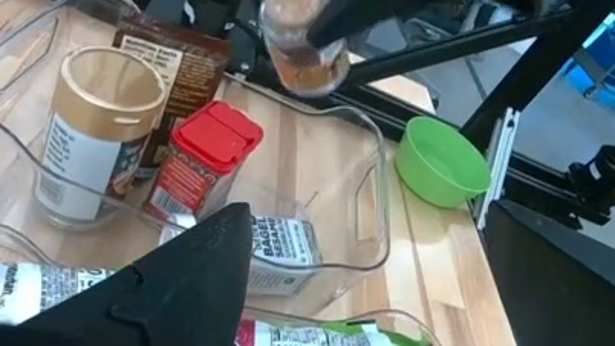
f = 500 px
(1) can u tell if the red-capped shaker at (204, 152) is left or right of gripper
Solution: left
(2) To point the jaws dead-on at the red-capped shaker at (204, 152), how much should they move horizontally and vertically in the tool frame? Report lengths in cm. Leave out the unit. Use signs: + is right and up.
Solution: -9.5, -6.5
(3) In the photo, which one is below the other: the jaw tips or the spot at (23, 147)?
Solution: the jaw tips
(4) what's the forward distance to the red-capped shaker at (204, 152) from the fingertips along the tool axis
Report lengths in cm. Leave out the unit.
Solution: 20.7
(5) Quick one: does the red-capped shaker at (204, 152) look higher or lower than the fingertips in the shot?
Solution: higher
